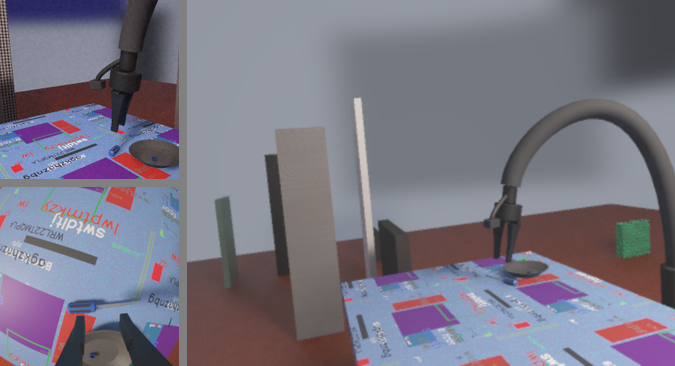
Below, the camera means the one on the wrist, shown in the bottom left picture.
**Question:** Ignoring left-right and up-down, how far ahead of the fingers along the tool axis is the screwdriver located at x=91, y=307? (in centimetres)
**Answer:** Roughly 5.1 cm ahead of the tips.

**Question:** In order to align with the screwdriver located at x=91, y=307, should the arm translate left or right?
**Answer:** Left, no doubt.

